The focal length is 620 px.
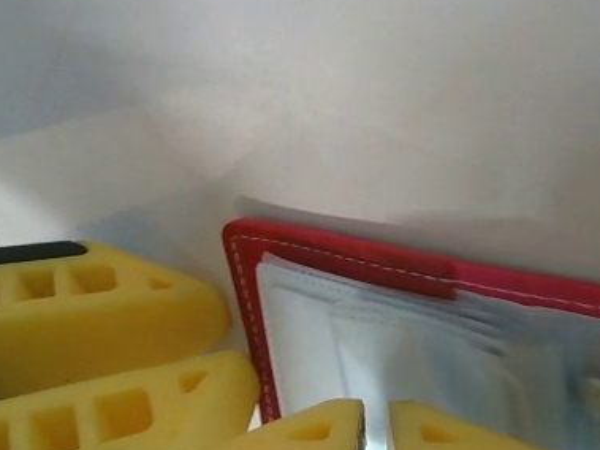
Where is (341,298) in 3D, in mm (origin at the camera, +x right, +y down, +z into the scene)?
(8, 14, 116)

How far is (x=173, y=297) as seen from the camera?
14.9 centimetres

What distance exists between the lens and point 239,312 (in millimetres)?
153

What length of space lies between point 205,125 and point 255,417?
75 millimetres

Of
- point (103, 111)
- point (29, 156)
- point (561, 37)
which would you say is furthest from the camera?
point (29, 156)

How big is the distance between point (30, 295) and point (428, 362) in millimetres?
97

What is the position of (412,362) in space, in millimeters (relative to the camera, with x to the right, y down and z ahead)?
(19, 23, 105)

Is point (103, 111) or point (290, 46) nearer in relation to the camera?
point (290, 46)

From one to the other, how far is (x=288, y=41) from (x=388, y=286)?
46 mm

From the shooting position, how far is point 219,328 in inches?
6.24

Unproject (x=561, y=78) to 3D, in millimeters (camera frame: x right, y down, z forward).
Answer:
(33, -18, 75)

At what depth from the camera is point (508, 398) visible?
9.1cm

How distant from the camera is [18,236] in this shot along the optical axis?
263 millimetres

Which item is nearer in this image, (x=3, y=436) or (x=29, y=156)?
(x=3, y=436)

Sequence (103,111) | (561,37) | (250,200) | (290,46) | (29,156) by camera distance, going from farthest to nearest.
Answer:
(29,156) → (103,111) → (250,200) → (290,46) → (561,37)

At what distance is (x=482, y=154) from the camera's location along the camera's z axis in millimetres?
87

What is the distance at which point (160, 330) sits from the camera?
153mm

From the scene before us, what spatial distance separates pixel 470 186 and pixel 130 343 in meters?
0.095

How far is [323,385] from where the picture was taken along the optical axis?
13.0 cm

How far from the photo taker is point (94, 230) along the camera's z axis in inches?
7.99

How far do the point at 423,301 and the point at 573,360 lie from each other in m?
0.026

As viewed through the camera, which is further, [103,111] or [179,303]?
[103,111]
